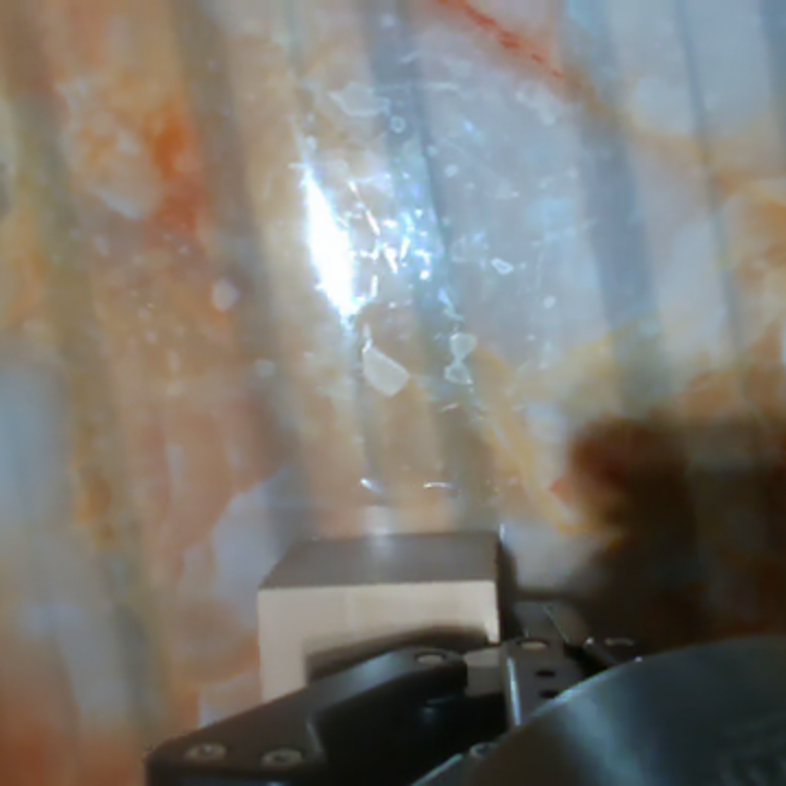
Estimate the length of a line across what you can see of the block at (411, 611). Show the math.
True span ≈ 4.6 cm
Endpoints: (257, 622), (497, 605)
Apparent span = sqrt((497 - 257)^2 + (622 - 605)^2) = 241 px
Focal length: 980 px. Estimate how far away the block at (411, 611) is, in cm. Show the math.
Depth = focal length * true span / apparent span = 980 * 4.6 / 241 = 18.7 cm
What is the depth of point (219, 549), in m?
0.25
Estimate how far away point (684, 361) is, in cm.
23.3
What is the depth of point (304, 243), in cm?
24.1
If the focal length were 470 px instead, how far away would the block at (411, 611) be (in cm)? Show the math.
Depth = focal length * true span / apparent span = 470 * 4.6 / 241 = 9.0 cm
